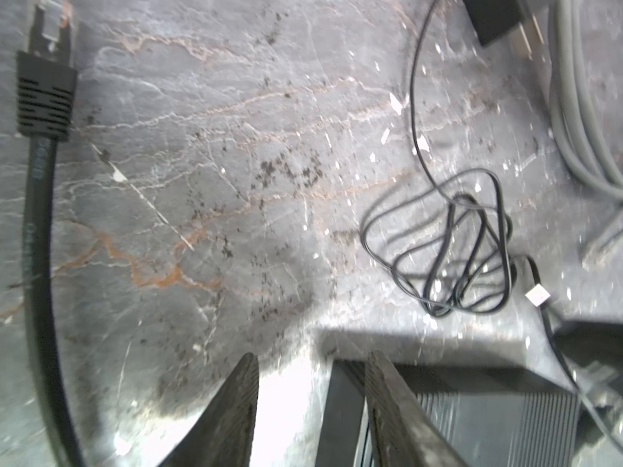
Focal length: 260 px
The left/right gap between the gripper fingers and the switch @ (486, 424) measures 8.2 centimetres right.
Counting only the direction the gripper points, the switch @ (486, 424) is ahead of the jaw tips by 0.7 centimetres.
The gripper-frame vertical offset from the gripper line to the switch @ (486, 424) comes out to 4.6 centimetres down.
